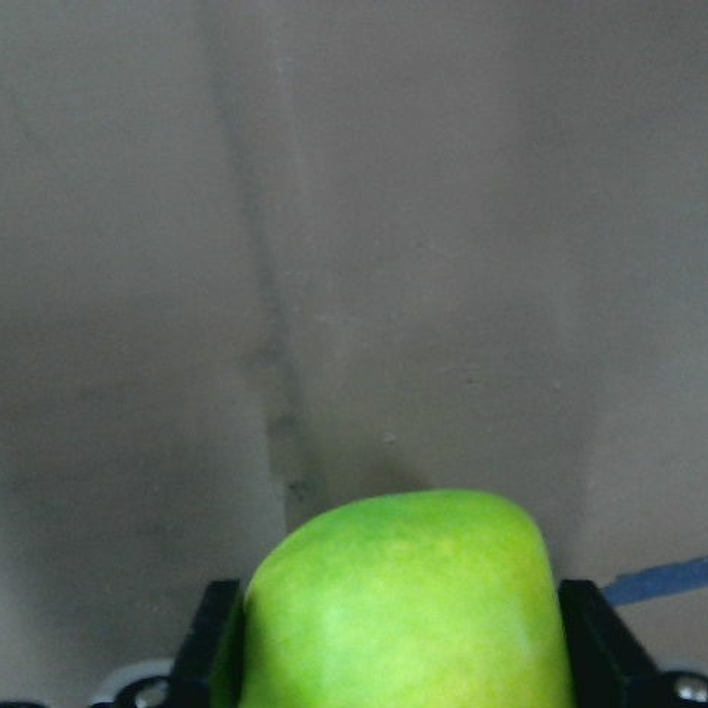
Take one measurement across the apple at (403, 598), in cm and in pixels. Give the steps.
True size ≈ 6.7 cm
Opposite edges: (245, 598), (556, 598)
Size in the image = 556 − 245 = 311 px
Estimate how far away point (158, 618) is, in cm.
19.1
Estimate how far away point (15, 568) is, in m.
0.184
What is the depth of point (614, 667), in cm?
11.7
